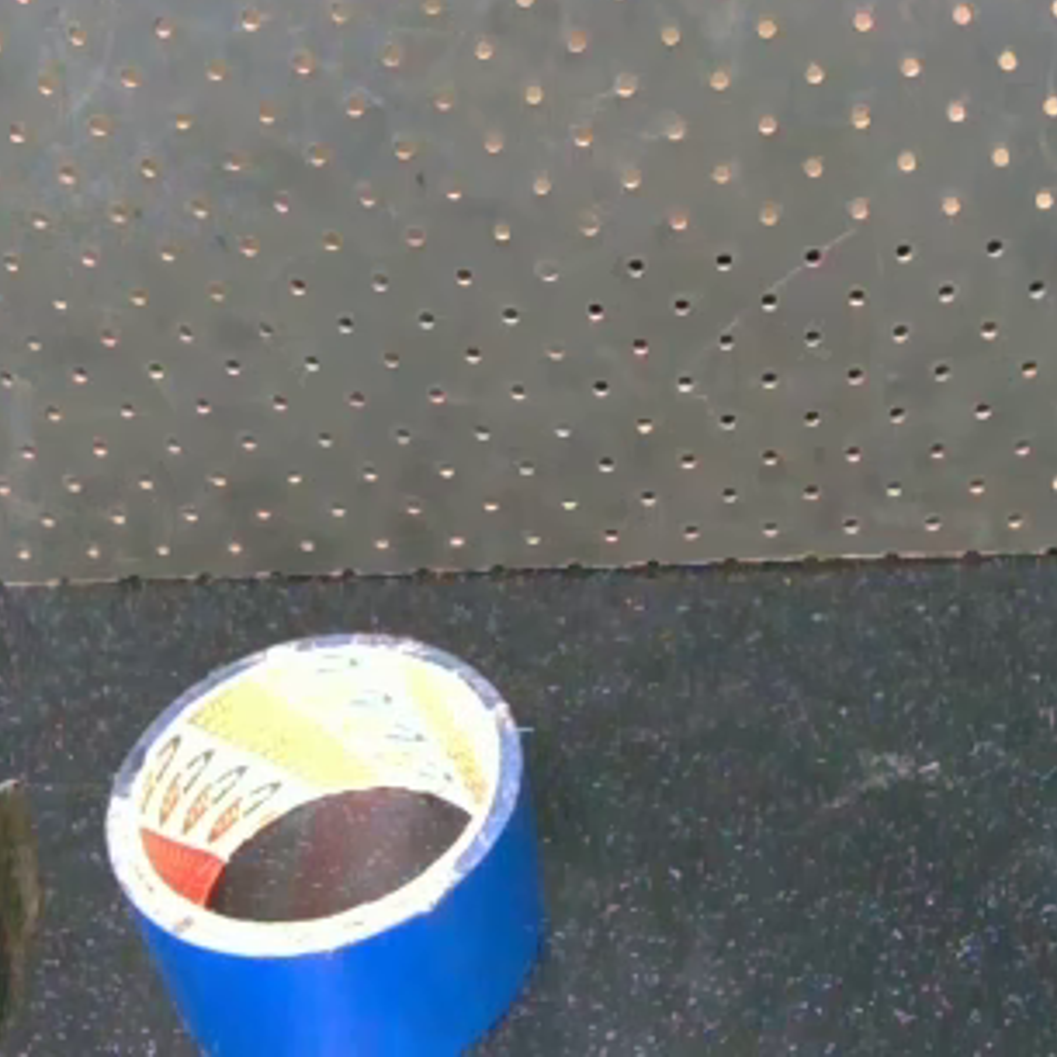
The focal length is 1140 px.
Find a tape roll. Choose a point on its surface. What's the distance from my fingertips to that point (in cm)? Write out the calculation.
Where the fingertips would meet: at (562, 793), depth ≈ 9.9 cm
Tape roll: at (324, 819), depth ≈ 29.5 cm
Ahead = object depth − fingertip depth = 29.5 − 9.9 = 19.6 cm
Right of the fingertips ≈ -6.2 cm
Down from the fingertips ≈ 6.7 cm
Distance = √(ahead² + right² + down²) = √(19.6² + (-6.2)² + 6.7²) = 21.6 cm
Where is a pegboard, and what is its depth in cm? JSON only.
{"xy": [798, 185], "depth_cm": 31.8}
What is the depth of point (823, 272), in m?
0.327
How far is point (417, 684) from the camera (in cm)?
26.4
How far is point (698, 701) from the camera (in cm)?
32.2
